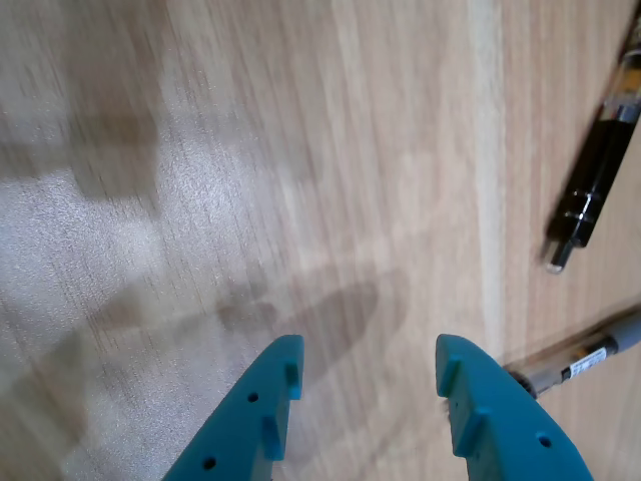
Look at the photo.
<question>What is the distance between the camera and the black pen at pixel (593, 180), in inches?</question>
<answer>Estimated at 8.2 in.</answer>
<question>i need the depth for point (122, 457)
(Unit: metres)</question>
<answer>Depth: 0.176 m.</answer>
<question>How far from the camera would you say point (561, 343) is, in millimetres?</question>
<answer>The camera is 268 mm from point (561, 343).</answer>
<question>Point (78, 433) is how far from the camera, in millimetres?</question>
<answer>Looks like 164 mm.</answer>
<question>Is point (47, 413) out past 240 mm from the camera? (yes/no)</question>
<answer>no</answer>
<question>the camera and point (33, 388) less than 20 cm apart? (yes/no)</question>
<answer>yes</answer>
